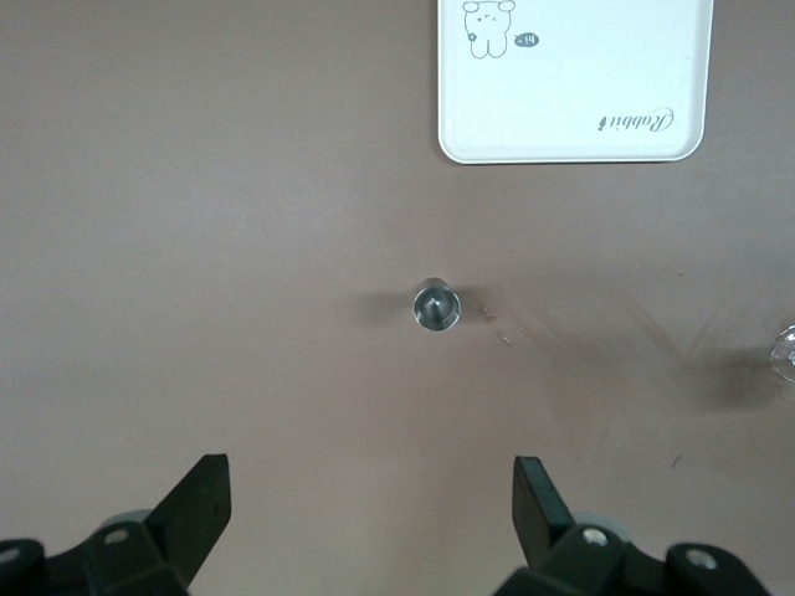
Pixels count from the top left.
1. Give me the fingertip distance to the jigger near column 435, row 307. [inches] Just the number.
15.9
